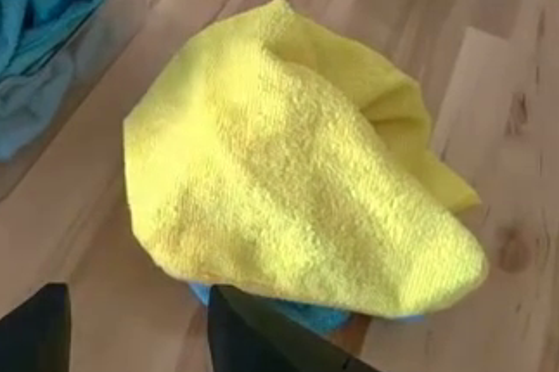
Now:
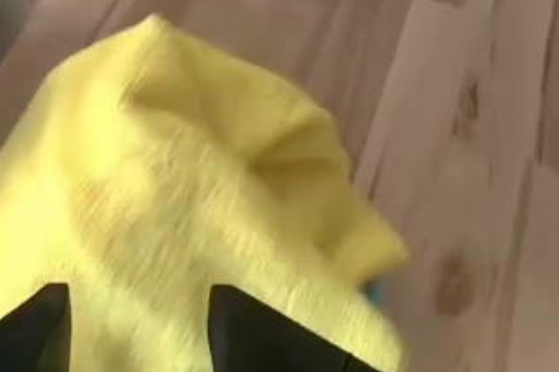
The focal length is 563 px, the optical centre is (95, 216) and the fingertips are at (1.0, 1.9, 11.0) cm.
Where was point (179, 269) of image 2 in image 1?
[303, 178]
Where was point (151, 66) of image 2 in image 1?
[282, 29]
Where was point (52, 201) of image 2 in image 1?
[200, 123]
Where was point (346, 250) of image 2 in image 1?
[434, 183]
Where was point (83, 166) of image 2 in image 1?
[227, 97]
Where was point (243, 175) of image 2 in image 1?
[354, 112]
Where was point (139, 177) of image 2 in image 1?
[274, 104]
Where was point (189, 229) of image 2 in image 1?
[312, 148]
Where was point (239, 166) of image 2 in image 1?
[352, 105]
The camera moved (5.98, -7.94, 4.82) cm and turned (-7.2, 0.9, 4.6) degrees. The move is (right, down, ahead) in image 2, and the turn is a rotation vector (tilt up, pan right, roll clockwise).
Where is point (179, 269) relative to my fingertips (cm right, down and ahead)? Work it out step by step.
In image 1: (303, 178)
Lens distortion: small
Without the rotation = (303, 178) rotated by (7.2, -0.9, -4.6) degrees = (290, 90)
Disparity in y = 90 - 269 = -179 px
Pixels from centre = 90 - 216 = -126 px
Depth = (focal length * move down - pixels from centre * move ahead) / disparity = (563 * (-7.94) - (-126) * 4.82) / (-179) = (-4470.22 - (-607.32)) / (-179) = -3862.9 / (-179) = 21.6 cm
Right of the camera = (x - centre x) * depth / focal length = (179 - 95) * 21.6 / 563 = 3.2 cm
Down from the camera = (y - centre y) * depth / focal length = (269 - 216) * 21.6 / 563 = 2.0 cm
From the fingertips = (right, down, depth) - fingertips = (3.2, 2.0, 21.6) - (1.0, 1.9, 11.0) = (2.2, 0.1, 10.6) cm
Would the fingertips close on that exact spot? no
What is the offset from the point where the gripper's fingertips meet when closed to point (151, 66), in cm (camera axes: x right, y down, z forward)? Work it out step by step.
In image 1: (282, 29)
Lens distortion: small
Without the rotation = (282, 29) rotated by (7.2, -0.9, -4.6) degrees = (263, -67)
Disparity in y = -67 - 66 = -133 px
Pixels from centre = -67 - 216 = -283 px
Depth = (focal length * move down - pixels from centre * move ahead) / disparity = (563 * (-7.94) - (-283) * 4.82) / (-133) = (-4470.22 - (-1364.06)) / (-133) = -3106.16 / (-133) = 23.4 cm
Right of the camera = (x - centre x) * depth / focal length = (151 - 95) * 23.4 / 563 = 2.3 cm
Down from the camera = (y - centre y) * depth / focal length = (66 - 216) * 23.4 / 563 = -6.2 cm
From the fingertips = (right, down, depth) - fingertips = (2.3, -6.2, 23.4) - (1.0, 1.9, 11.0) = (1.3, -8.1, 12.4) cm
Would the fingertips close on that exact spot? no
